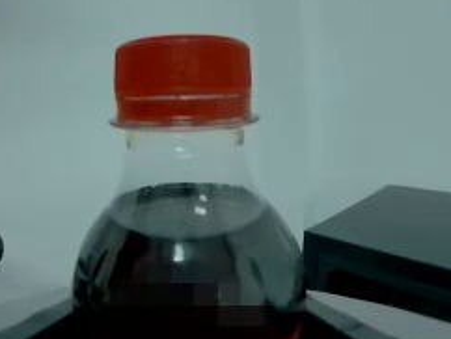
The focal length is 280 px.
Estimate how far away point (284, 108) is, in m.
0.663
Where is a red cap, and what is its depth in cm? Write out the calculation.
Pixel: (172, 79)
Edge pixels: (182, 35), (184, 125)
Size in the image = sqrt((184 - 182)^2 + (125 - 35)^2) = 90 px
Physical size ≈ 1.9 cm
Depth = focal length * physical size / size in the image = 280 * 1.9 / 90 = 5.9 cm
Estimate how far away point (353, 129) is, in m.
0.581
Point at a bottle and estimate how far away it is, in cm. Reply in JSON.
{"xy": [189, 272], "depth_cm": 5.3}
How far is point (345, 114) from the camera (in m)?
0.590
